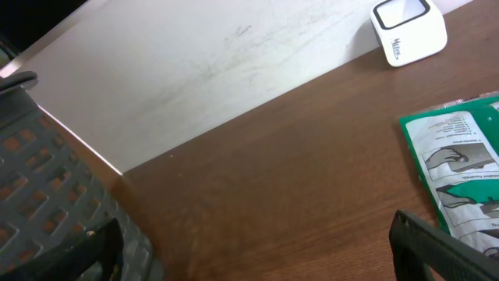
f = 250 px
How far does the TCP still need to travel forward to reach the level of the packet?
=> 17.0 cm.
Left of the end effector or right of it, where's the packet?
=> Right.
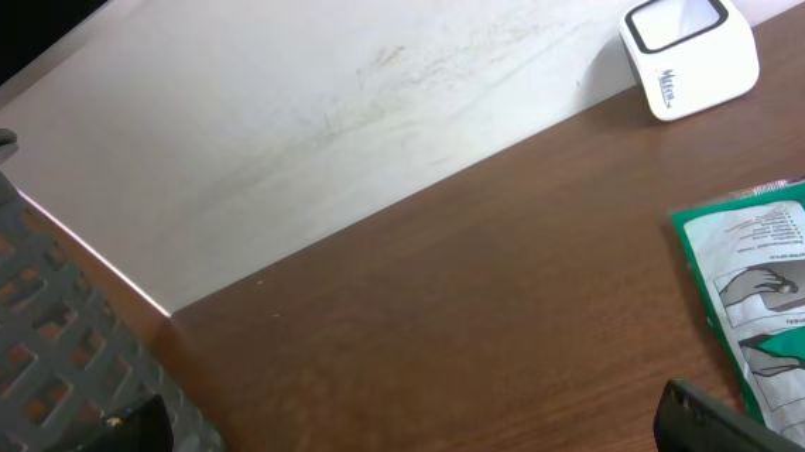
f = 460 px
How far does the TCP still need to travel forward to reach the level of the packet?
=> 17.0 cm.
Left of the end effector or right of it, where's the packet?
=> Right.
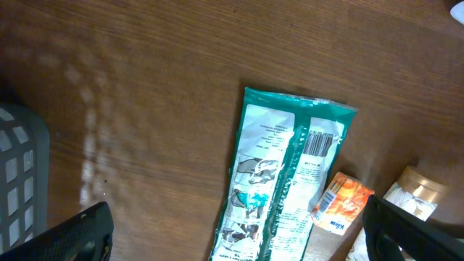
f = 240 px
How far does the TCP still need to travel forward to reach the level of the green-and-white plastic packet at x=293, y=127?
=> 18.5 cm.
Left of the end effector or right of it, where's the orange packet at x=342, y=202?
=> Right.
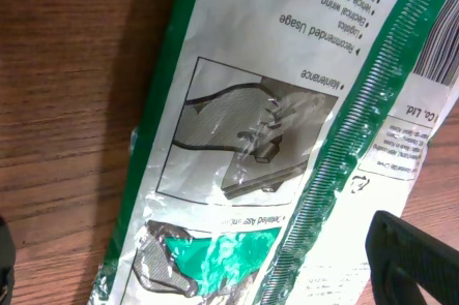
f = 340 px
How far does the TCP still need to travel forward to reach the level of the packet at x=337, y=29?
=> 2.5 cm.
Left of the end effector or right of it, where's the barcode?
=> Right.
